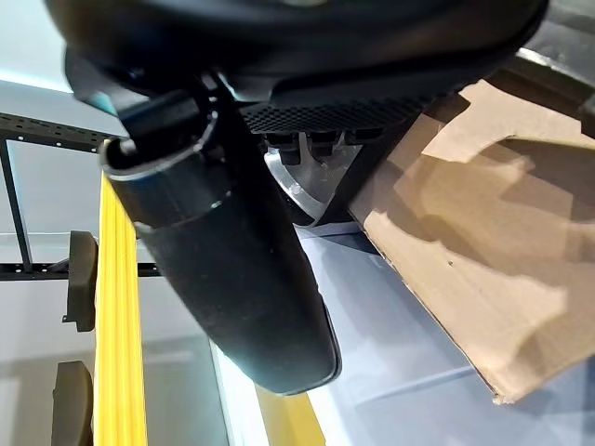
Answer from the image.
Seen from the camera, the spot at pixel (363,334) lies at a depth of 0.205 m.
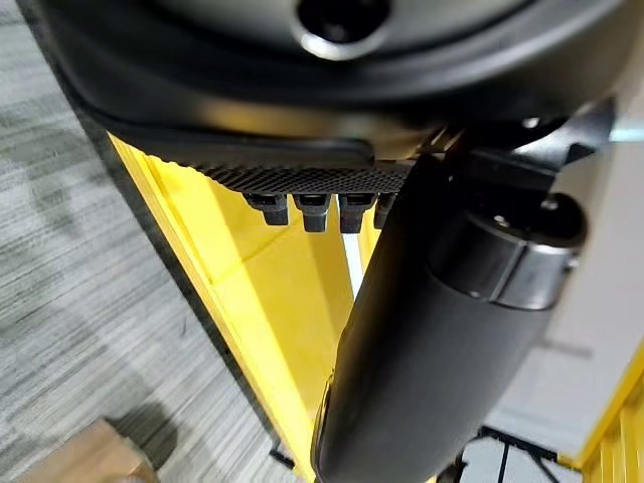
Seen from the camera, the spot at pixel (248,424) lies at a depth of 1.116 m.
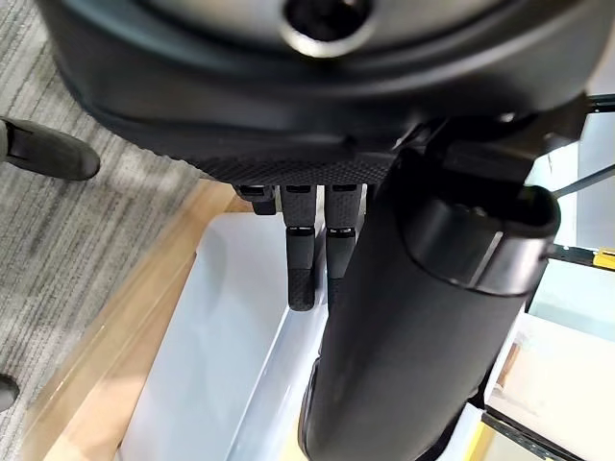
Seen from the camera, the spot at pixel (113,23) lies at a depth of 0.041 m.
